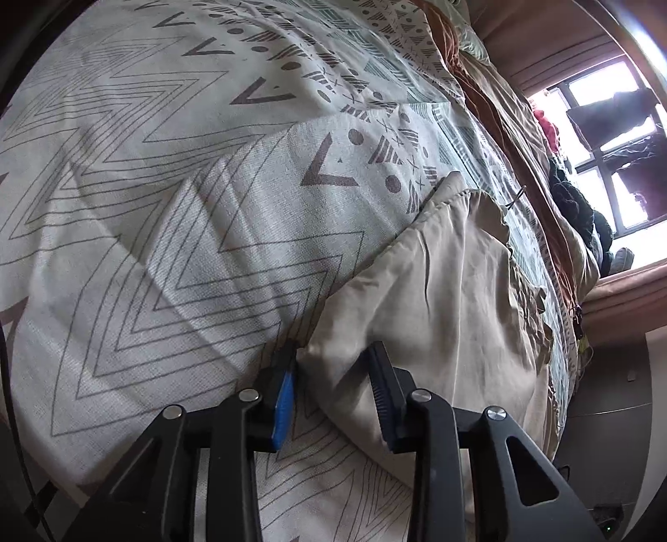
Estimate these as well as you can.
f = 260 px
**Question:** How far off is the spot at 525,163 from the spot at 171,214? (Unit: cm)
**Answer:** roughly 88.6 centimeters

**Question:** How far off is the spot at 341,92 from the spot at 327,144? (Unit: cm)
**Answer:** roughly 10.2 centimeters

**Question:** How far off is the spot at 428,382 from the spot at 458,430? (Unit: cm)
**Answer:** roughly 6.9 centimeters

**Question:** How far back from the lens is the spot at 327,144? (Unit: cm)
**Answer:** roughly 14.3 centimeters

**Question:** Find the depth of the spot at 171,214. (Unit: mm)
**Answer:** roughly 85 millimeters

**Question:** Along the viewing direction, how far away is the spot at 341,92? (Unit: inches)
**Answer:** roughly 7.5 inches

